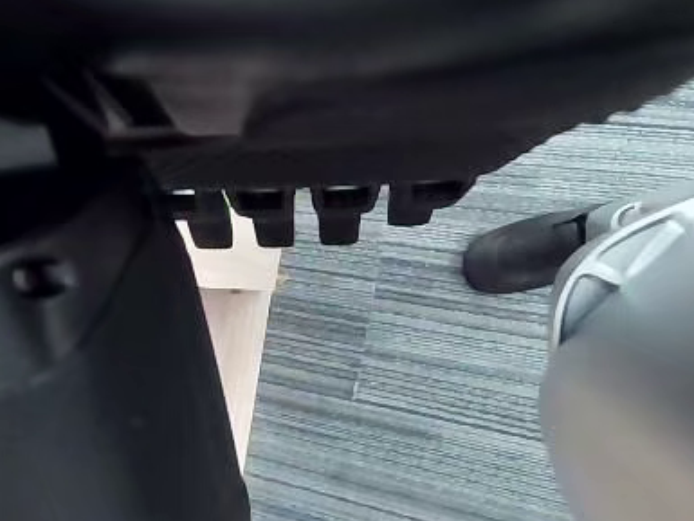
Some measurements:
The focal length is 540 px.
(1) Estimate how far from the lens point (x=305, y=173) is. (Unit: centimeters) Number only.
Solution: 7.4
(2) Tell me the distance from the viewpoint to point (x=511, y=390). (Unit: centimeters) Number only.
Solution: 58.2
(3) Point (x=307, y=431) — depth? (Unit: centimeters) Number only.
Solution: 61.5
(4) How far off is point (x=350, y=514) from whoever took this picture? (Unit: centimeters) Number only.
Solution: 60.2
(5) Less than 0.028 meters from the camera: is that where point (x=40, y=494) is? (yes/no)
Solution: No.
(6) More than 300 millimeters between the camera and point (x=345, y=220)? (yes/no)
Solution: No.
